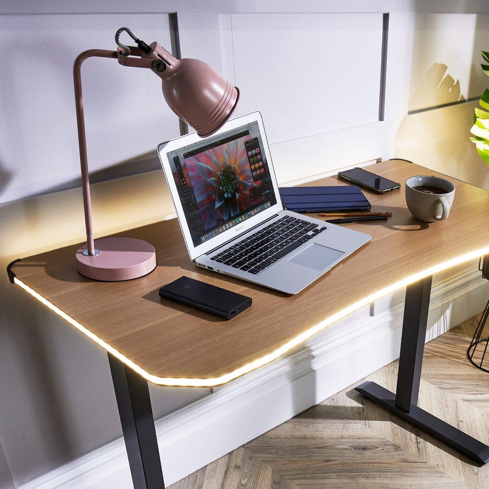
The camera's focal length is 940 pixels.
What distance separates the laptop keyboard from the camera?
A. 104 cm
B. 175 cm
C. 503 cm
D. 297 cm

B.

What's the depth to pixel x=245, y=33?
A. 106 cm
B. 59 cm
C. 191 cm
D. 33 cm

C.

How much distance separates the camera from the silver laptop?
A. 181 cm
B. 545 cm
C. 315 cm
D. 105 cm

A.

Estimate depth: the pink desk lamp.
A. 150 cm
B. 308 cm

A.

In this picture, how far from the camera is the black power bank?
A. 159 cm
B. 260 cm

A.

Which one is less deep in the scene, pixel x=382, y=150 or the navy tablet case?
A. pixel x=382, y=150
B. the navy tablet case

B.

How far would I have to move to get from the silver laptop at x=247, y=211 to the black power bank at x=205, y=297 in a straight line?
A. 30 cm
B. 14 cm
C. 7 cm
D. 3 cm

A.

